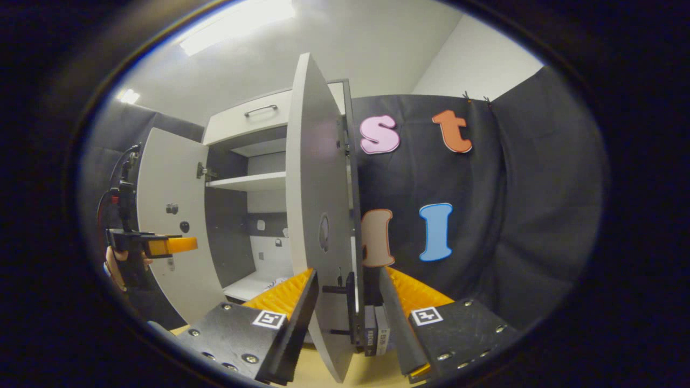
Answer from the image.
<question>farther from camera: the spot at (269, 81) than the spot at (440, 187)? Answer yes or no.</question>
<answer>yes</answer>
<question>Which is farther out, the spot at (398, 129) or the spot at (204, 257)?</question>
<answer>the spot at (398, 129)</answer>
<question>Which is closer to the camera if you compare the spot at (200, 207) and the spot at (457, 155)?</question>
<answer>the spot at (200, 207)</answer>
